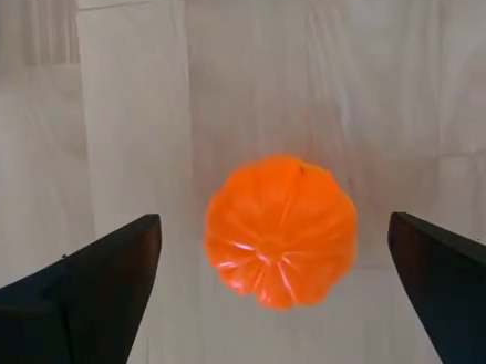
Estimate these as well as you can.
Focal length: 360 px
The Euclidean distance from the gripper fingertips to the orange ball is 0.002m.
